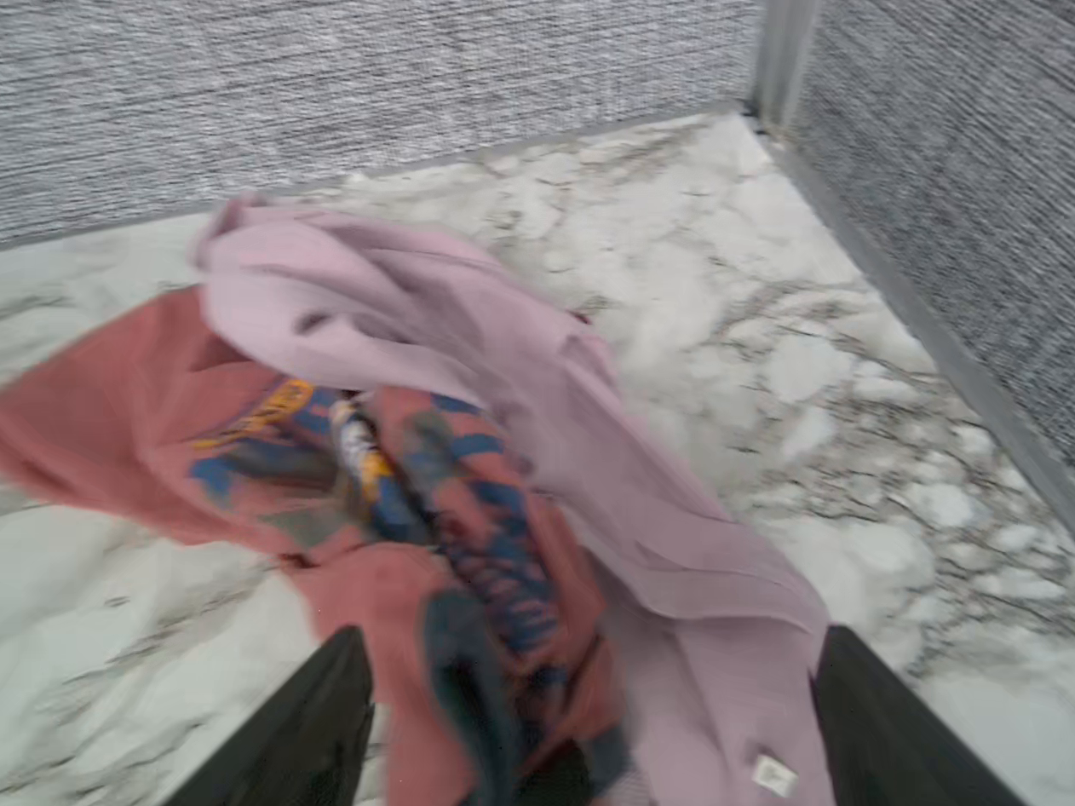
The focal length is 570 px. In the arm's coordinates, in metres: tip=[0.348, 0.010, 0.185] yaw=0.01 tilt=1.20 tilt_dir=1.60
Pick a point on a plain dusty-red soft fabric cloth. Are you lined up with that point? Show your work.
Plain dusty-red soft fabric cloth: at (101, 430)
Going straight down, the gripper lands at: (606, 773)
Offset right in the picture: about -0.237 m
Offset up in the picture: about 0.126 m
Picture right, in the arm's axes = (cos(yaw), sin(yaw)) = (cos(0.01), sin(0.01)) = (1.000, 0.010)
Picture up, in the arm's axes = (-sin(yaw), cos(yaw)) = (-0.010, 1.000)
Move = offset right * picture right + offset up * picture up = -0.237 * (1.000, 0.010) + 0.126 * (-0.010, 1.000) = (-0.238, 0.124) m
New position = tip + move = (0.348, 0.010) + (-0.238, 0.124) = (0.110, 0.134) m
Distance to move = sqrt((-0.238)^2 + 0.124^2) = 0.268 m
Lined up (within 0.02 m)? 0.268 >= 0.02, so no
